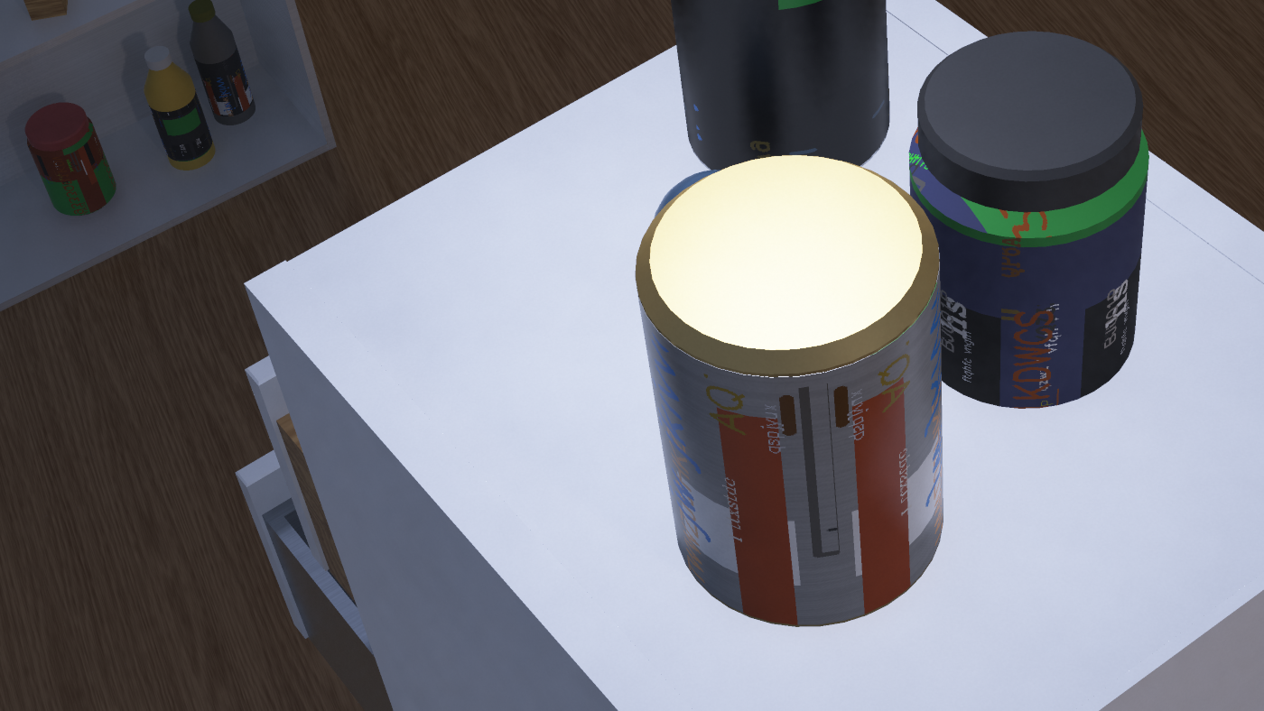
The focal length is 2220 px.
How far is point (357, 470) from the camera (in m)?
0.71
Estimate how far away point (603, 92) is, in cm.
75.0
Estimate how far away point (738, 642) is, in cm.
59.5
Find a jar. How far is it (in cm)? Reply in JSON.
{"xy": [1033, 214], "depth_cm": 57.9}
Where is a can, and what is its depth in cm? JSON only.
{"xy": [797, 385], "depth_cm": 51.8}
